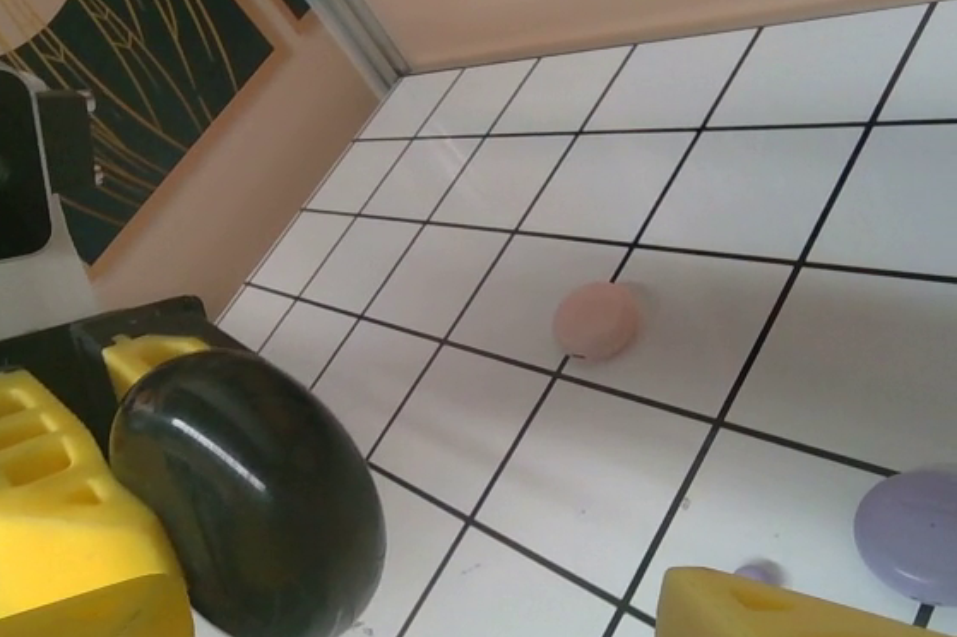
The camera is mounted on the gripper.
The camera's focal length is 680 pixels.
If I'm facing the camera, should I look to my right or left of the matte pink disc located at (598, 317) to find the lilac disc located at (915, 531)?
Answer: left
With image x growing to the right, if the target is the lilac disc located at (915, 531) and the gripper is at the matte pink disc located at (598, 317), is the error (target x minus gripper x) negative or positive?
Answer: positive
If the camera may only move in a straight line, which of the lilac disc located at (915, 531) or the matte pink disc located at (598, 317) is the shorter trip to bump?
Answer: the lilac disc
